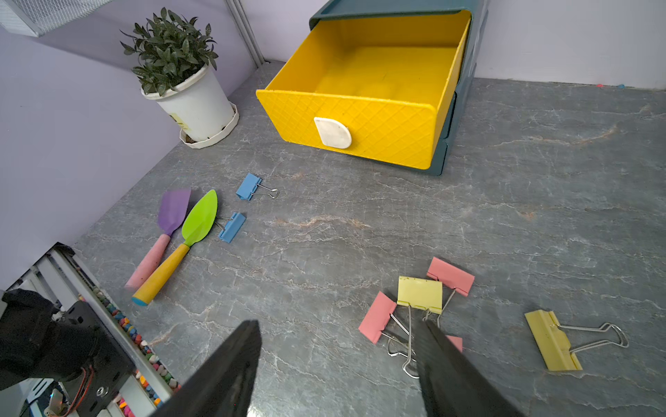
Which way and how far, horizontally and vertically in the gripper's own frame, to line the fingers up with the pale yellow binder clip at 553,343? To center the pale yellow binder clip at 553,343 on the tool axis, the gripper moves 21.9 centimetres right and 13.6 centimetres down.
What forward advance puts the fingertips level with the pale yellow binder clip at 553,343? About 9.1 centimetres, forward only.
